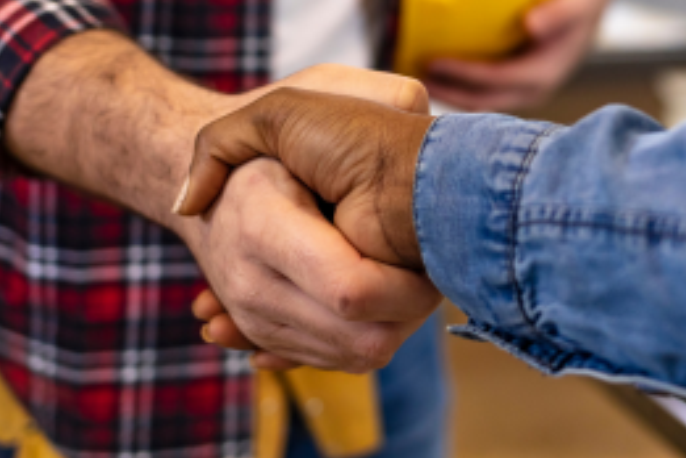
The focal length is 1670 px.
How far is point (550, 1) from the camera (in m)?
1.422
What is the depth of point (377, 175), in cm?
95.2
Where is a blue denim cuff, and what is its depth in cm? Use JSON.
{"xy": [477, 211], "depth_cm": 88.2}
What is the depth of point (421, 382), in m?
1.413
